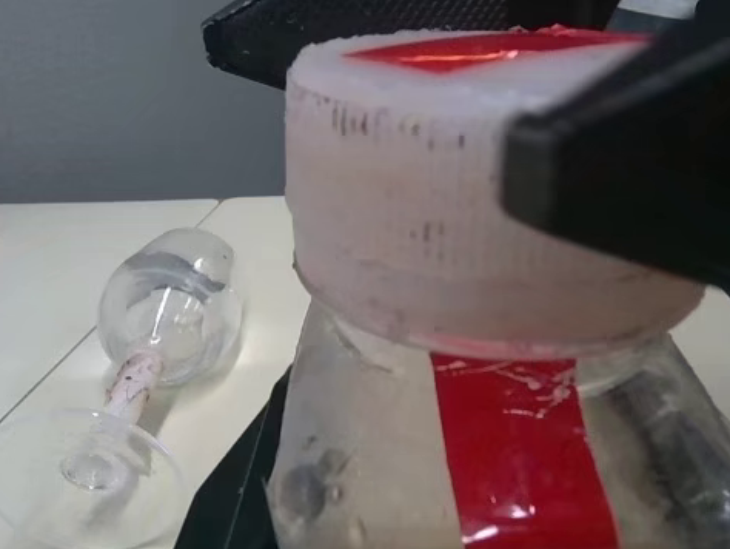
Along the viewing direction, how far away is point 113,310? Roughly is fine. 12 inches
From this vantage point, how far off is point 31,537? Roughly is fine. 10 inches
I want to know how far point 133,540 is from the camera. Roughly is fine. 9 inches
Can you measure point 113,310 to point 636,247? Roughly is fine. 11 inches
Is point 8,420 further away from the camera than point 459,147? Yes
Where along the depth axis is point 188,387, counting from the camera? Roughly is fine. 13 inches
